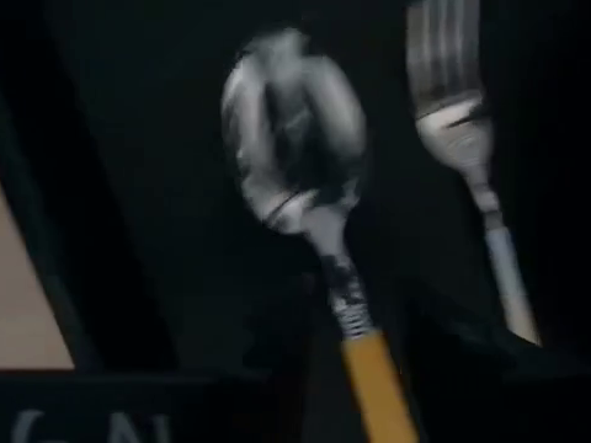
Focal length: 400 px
Measure pixel (x=342, y=369) to the fork at pixel (x=451, y=86), straight line. (Unit: mm) Reply in plain English.
About 106 mm, straight-line.
Let me check the distance from pixel (x=504, y=118) to pixel (x=347, y=302). (Unit: mm) Reply in plain English.
Close to 83 mm.
In this picture, how far from the camera is the spoon at pixel (x=297, y=135) (mm)? Reply in plain English.
Close to 126 mm.
Distance of the fork at pixel (x=451, y=86) from the lens (mm)? Reply in plain English.
Estimated at 130 mm.
Give me the range from the camera to pixel (x=482, y=263). (Unit: mm) Reply in plain English.
Pixel (x=482, y=263) sits about 140 mm away.
Find the depth of pixel (x=404, y=366). (Unit: mm) Reply in plain English.
Depth: 144 mm.
